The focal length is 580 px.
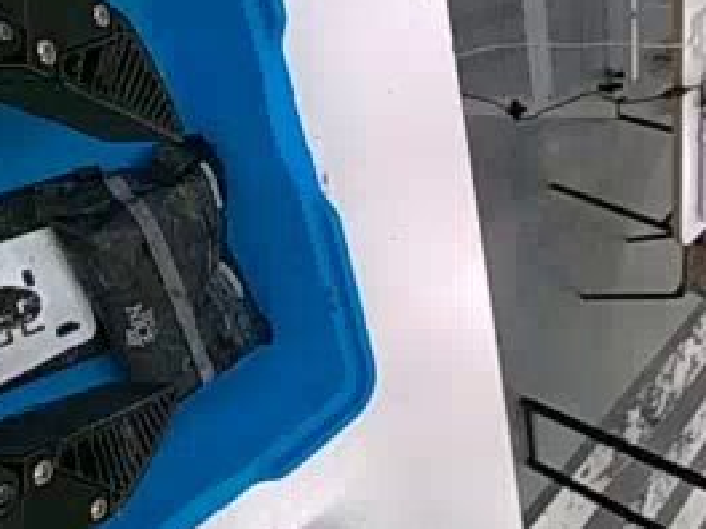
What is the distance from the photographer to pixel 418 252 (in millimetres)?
443

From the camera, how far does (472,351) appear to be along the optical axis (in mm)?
517

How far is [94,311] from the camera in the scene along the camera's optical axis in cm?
28.3

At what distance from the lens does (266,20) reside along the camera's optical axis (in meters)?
0.243

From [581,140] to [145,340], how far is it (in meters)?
1.985

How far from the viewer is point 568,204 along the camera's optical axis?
2.024m

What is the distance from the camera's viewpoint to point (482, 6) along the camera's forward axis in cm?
154.6

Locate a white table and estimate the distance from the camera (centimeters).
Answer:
[399,212], 42.1 centimeters

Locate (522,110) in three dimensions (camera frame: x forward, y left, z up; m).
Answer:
(1.156, -0.345, 0.312)

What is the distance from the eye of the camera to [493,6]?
5.150ft

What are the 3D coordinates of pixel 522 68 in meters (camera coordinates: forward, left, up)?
(1.699, -0.507, 0.587)

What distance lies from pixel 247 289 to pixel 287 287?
3.4 centimetres

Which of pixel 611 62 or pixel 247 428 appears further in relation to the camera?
pixel 611 62

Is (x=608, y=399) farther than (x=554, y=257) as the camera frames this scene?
Yes

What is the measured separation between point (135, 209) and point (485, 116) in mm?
1509

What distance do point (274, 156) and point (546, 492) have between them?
8.346 ft

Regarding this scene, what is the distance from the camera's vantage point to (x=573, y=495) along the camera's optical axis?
2.615 meters

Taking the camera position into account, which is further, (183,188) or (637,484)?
(637,484)
